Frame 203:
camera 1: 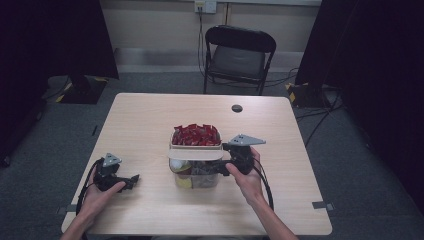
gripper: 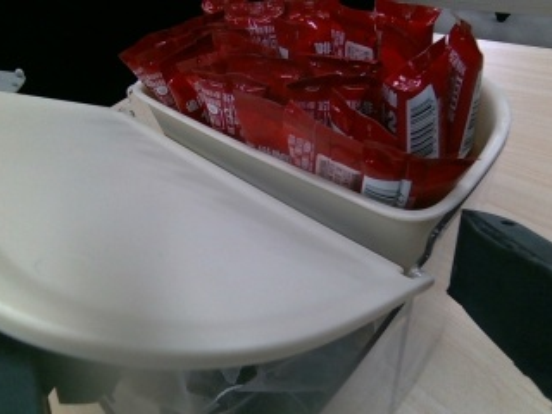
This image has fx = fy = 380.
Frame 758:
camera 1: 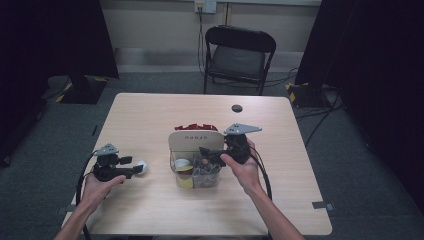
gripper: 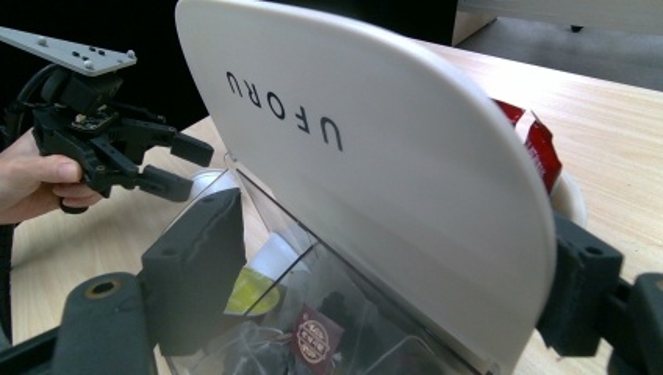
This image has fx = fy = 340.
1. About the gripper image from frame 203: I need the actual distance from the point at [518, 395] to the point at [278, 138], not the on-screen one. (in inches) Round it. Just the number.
7
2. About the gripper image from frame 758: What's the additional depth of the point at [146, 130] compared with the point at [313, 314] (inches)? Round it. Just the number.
7
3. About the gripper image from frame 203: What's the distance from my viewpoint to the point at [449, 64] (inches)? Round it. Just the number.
4
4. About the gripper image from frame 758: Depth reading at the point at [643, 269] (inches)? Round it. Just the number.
9
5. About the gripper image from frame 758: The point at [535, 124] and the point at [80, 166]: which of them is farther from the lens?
point at [80, 166]
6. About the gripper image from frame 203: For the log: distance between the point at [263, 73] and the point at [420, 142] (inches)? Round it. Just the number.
2
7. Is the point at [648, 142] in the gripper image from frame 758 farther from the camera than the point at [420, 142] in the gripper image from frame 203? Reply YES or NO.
YES
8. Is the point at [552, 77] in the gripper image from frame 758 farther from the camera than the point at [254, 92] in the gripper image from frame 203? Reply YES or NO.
YES
